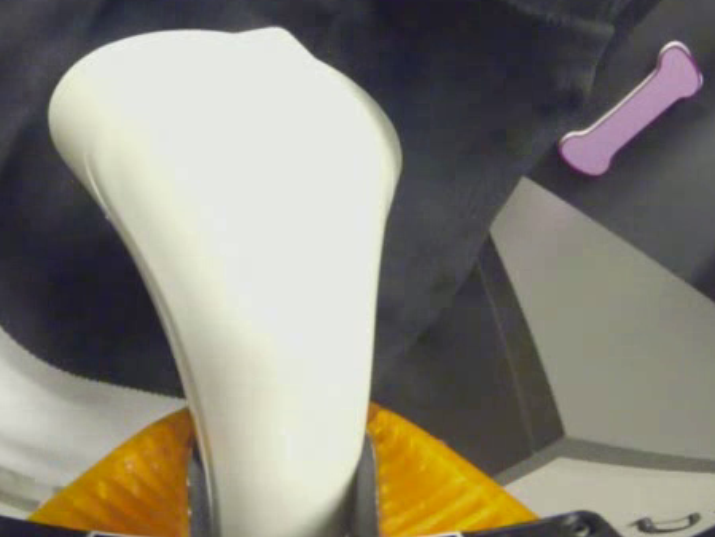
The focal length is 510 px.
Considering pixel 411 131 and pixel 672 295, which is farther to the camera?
pixel 672 295

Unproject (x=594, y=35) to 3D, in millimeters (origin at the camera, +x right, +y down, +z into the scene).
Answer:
(81, -83, 139)

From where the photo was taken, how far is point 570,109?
0.530 feet

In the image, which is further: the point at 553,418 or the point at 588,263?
the point at 588,263

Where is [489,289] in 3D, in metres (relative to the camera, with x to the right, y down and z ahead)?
(0.071, 0.014, 0.269)

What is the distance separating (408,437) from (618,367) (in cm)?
19.0

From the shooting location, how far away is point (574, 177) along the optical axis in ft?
2.647

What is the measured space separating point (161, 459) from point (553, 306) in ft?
0.731

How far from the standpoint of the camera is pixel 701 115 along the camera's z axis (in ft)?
2.302

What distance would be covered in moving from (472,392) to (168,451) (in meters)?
0.168

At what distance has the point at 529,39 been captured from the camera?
13.8 cm

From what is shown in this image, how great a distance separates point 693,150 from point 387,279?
0.834m

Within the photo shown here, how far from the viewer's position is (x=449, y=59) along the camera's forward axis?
14.3 centimetres

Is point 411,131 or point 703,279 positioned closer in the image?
point 411,131

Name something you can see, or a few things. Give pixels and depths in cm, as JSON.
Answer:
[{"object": "white garment steamer", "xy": [246, 257], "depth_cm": 11.0}, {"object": "grey box-like stand", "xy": [628, 370], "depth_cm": 26.2}, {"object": "flap pocket", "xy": [515, 18], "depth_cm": 13.3}]

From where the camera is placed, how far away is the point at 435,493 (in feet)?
0.328

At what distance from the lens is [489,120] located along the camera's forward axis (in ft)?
0.520

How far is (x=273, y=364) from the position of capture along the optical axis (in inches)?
4.26
